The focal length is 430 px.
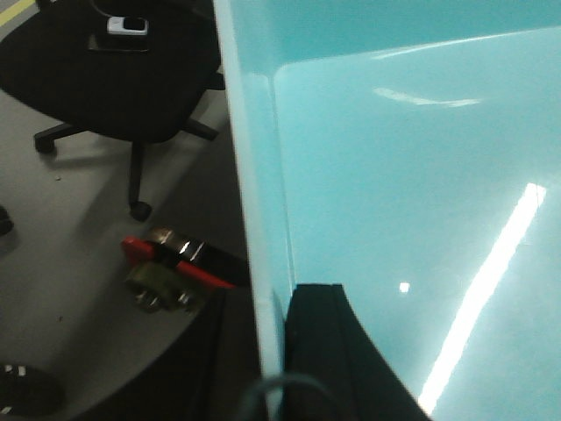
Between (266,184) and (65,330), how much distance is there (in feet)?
4.375

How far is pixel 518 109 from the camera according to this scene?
208 millimetres

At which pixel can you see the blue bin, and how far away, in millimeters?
[394, 175], 198 millimeters

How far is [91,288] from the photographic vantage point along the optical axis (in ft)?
4.323

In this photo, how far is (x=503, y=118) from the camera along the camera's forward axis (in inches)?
8.15

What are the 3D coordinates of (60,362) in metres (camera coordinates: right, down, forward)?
(-0.566, 0.468, 1.197)

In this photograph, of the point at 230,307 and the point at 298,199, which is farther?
the point at 298,199

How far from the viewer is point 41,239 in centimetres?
144.4

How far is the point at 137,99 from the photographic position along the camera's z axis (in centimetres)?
93.3

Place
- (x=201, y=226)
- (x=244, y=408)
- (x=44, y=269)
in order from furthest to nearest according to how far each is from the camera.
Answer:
1. (x=44, y=269)
2. (x=201, y=226)
3. (x=244, y=408)

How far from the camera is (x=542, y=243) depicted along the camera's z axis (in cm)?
18.2

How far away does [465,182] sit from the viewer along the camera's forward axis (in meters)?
0.195

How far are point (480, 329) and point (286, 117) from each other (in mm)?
124

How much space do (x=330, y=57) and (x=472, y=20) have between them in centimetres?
7.3

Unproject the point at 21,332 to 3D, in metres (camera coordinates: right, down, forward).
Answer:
(-0.707, 0.405, 1.255)

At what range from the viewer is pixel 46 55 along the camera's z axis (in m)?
1.089

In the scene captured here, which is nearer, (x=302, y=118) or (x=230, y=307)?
(x=230, y=307)

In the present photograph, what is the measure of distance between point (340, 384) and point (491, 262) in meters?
0.131
